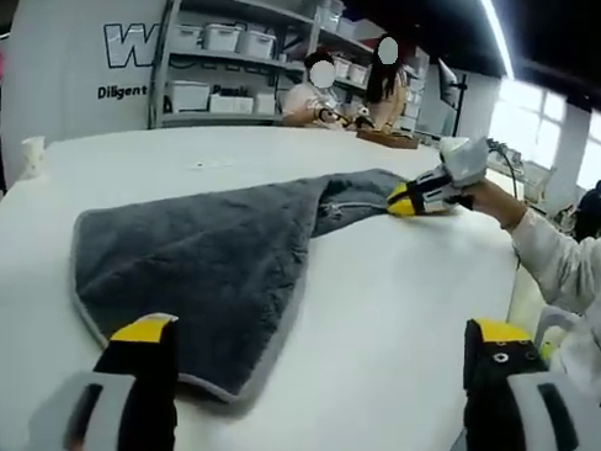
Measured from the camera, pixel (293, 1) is 2423 millimeters away.
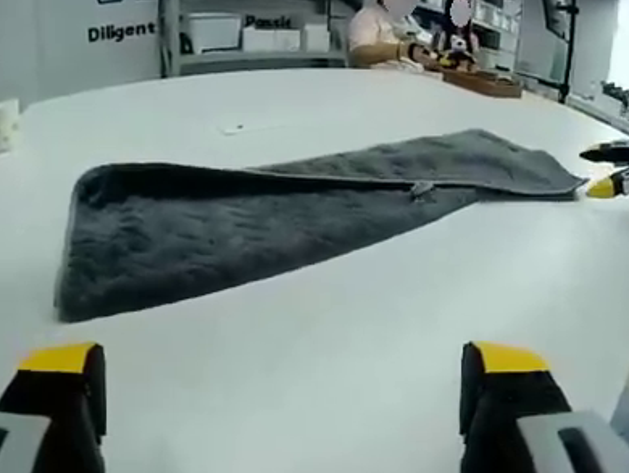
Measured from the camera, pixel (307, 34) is 2381 millimeters away.
